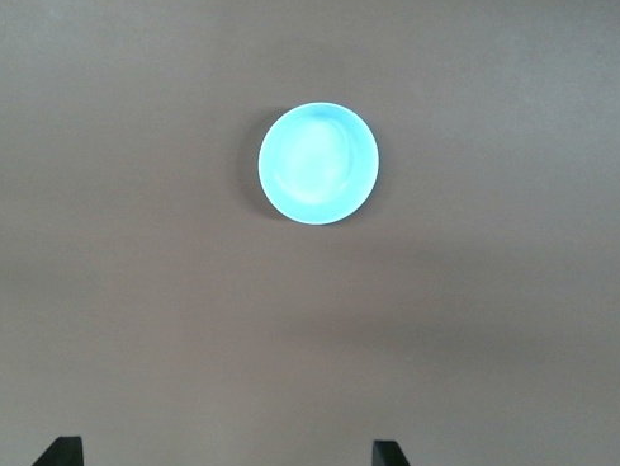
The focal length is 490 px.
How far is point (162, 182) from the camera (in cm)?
53.0
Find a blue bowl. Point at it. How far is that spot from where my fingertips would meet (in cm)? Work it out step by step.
Where the fingertips would meet: pixel (232, 451), depth: about 16.4 cm
Blue bowl: pixel (318, 163), depth: about 52.6 cm
Ahead = object depth - fingertip depth = 52.6 - 16.4 = 36.2 cm
Right of the fingertips: about 6.9 cm
Down from the fingertips: about -17.7 cm
Straight-line distance = sqrt(ahead^2 + right^2 + down^2) = sqrt(36.2^2 + 6.9^2 + (-17.7)^2) = 40.9 cm
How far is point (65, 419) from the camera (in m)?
0.613
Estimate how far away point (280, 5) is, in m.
0.481
